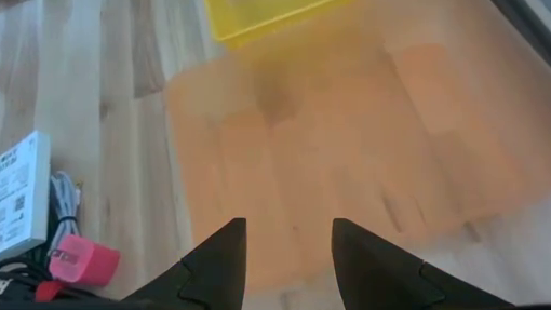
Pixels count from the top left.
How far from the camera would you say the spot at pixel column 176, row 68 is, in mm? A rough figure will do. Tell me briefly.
Looks like 392 mm.

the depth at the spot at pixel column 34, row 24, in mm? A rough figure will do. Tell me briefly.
About 483 mm.

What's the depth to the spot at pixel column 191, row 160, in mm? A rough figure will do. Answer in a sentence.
Its depth is about 335 mm.

